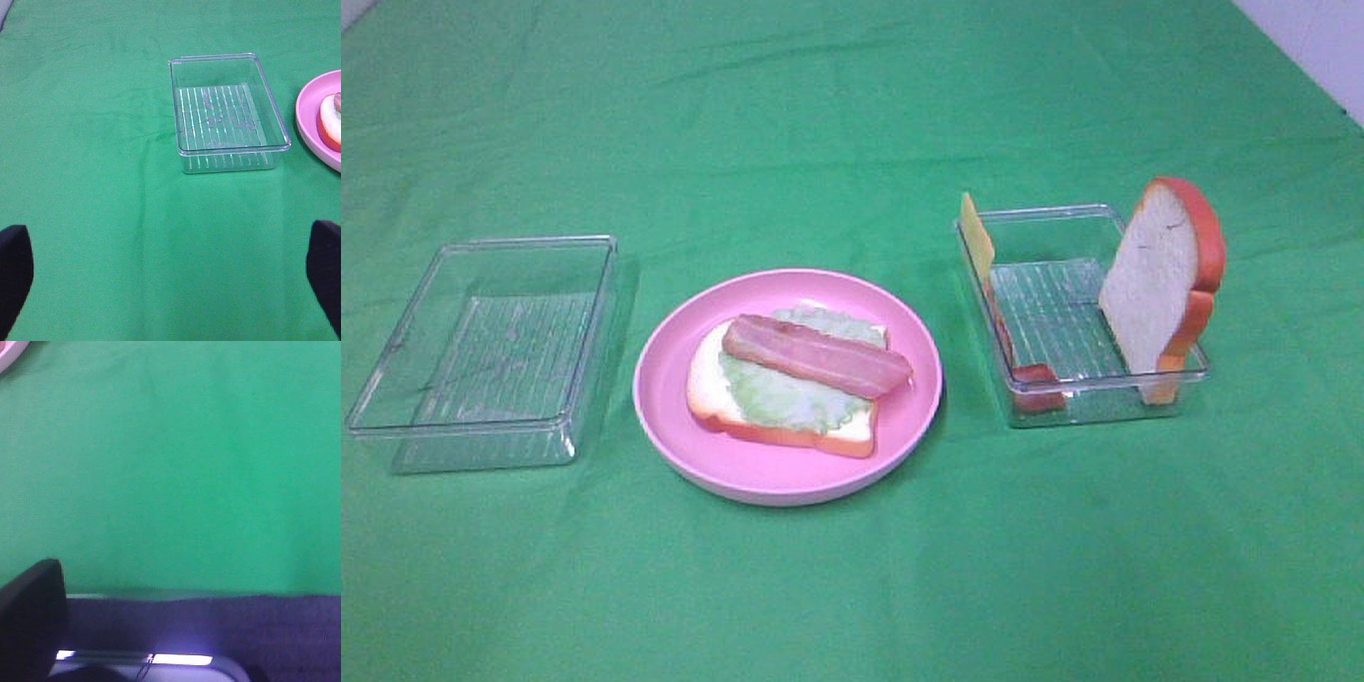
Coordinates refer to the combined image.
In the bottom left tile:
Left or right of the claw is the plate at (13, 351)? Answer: left
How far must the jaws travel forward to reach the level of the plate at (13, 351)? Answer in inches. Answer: 12.2
